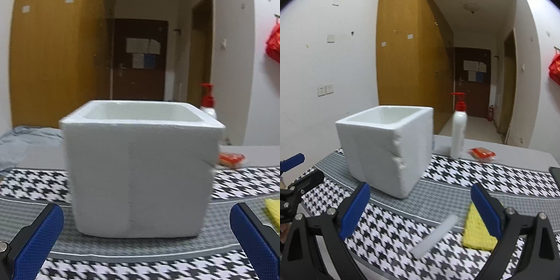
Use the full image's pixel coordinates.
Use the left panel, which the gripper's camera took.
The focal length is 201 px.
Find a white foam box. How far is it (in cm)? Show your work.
Pixel: (141, 166)
Edge pixels: (65, 169), (215, 169)
Apparent size = 215 − 65 = 150 px
Physical size ≈ 17.3 cm
Distance from the camera = focal length × physical size ÷ apparent size = 201 × 17.3 ÷ 150 = 23.2 cm
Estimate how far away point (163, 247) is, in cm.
24.5
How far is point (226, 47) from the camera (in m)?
1.650
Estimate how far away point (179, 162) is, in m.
0.217
